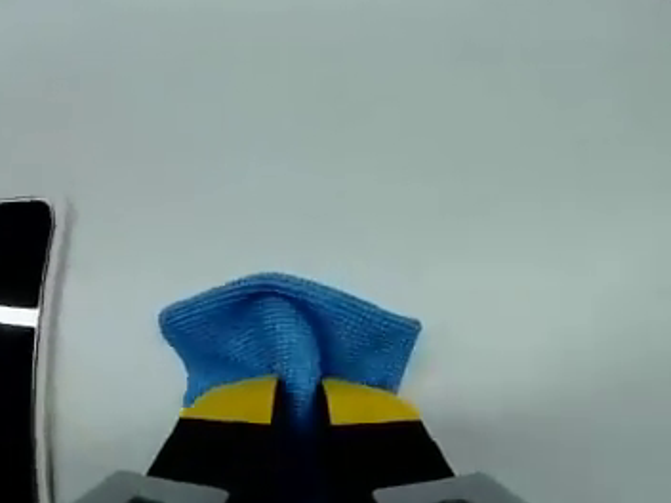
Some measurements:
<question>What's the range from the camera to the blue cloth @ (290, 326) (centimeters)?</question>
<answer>Roughly 10.7 centimeters</answer>
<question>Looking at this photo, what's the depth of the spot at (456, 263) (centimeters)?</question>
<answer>Roughly 15.7 centimeters</answer>
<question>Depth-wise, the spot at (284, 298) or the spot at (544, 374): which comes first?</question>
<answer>The spot at (284, 298)</answer>
